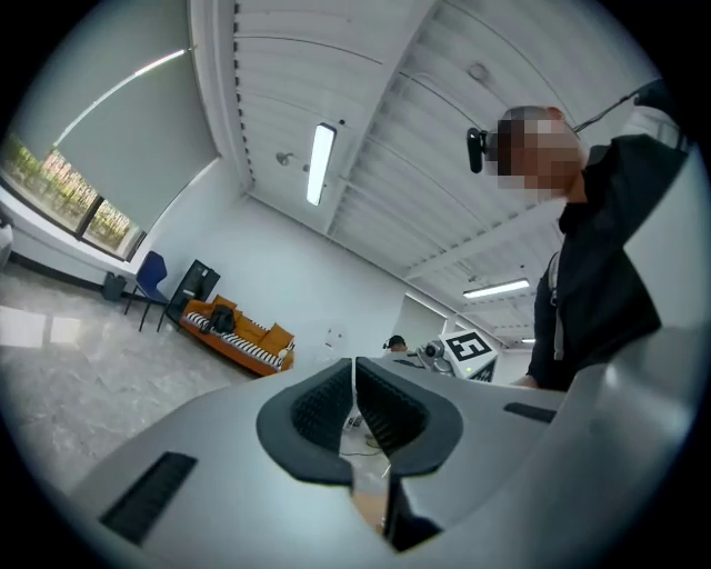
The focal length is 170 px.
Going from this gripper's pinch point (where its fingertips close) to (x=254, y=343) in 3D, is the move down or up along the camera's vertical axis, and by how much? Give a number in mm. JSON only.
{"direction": "down", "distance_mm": 964}

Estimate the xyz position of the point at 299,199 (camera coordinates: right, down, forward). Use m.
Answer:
(-1.056, -1.554, 2.954)

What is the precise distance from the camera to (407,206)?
2.189 metres

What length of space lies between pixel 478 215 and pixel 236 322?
12.670 ft

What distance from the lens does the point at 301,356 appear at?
2811mm

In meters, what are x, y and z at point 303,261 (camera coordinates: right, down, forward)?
(-1.011, -0.371, 3.258)

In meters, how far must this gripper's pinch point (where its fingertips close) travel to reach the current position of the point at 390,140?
2.095

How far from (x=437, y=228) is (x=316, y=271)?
7.593ft

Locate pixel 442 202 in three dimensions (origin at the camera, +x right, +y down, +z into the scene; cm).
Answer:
(112.7, -99.1, 188.6)

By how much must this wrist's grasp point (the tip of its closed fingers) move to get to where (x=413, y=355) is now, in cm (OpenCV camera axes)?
(8.8, 6.8, 14.0)

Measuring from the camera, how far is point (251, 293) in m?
2.797

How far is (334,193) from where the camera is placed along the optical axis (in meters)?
2.268

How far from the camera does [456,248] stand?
7.883ft

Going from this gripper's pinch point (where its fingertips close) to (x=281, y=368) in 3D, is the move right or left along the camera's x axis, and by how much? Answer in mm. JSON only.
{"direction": "left", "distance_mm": 1050}

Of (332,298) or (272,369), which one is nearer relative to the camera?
(272,369)

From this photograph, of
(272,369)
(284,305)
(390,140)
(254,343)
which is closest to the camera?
(390,140)

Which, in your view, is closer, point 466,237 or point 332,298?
point 466,237

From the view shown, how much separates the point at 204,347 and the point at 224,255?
5.705 feet

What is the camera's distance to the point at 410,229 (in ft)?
8.417

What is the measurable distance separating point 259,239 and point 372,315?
279.7 centimetres

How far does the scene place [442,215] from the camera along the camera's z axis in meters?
2.051

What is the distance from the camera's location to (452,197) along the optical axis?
1.748m

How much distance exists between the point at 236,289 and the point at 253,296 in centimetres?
36.7

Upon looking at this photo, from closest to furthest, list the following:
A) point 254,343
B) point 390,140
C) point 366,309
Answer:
point 390,140 < point 254,343 < point 366,309

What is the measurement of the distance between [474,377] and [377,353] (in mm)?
3416

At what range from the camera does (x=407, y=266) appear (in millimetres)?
3566

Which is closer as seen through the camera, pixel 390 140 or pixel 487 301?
pixel 390 140
